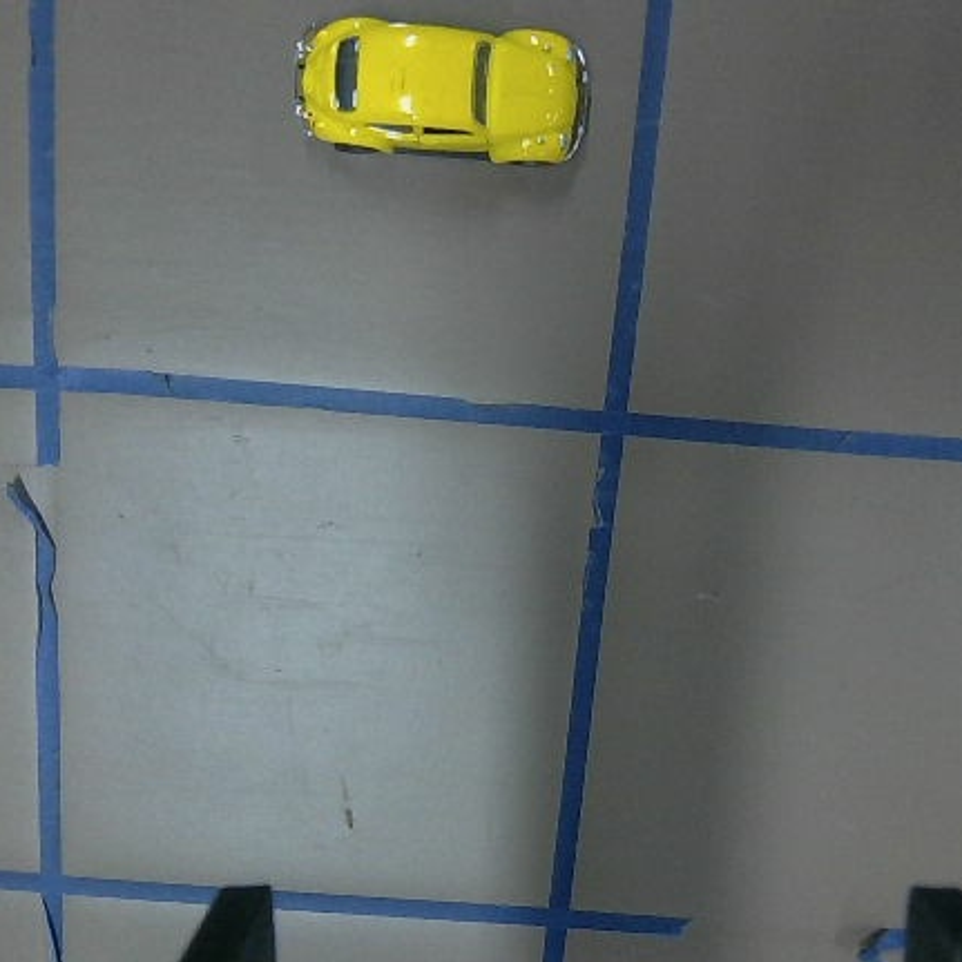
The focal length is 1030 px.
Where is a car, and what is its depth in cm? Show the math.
Location: (385, 88)
Opposite edges: (296, 79), (588, 100)
Apparent size = √((588 - 296)² + (100 - 79)²) = 293 px
True size ≈ 11.3 cm
Depth = focal length × true size / apparent size = 1030 × 11.3 / 293 = 39.7 cm
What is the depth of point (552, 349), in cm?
44.0
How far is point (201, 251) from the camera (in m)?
0.428
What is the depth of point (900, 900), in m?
0.502
